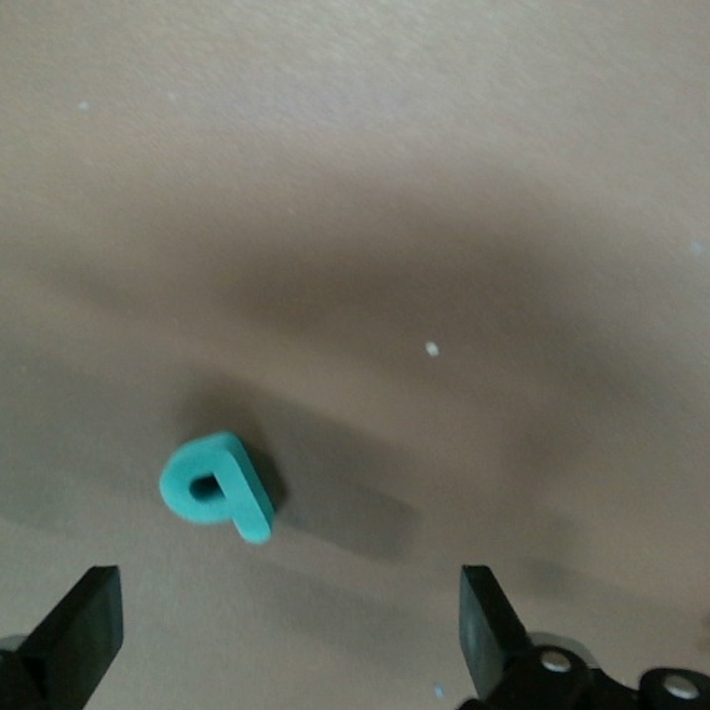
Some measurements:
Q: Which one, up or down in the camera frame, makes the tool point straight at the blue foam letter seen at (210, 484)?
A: up
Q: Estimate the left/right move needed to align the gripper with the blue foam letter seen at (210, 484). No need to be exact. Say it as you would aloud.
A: two centimetres to the left
